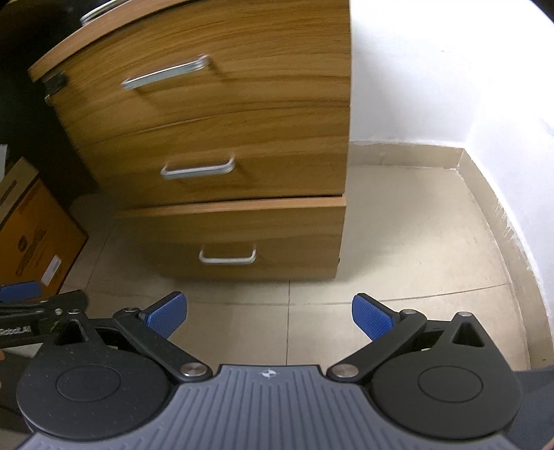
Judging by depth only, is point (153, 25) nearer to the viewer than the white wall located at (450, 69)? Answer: Yes.
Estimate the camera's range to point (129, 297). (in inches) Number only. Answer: 23.8
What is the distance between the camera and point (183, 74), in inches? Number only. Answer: 8.9
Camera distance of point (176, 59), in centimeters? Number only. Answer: 21.2
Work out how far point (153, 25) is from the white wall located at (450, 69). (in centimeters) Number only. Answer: 78.1
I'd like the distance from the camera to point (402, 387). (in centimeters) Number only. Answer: 4.7
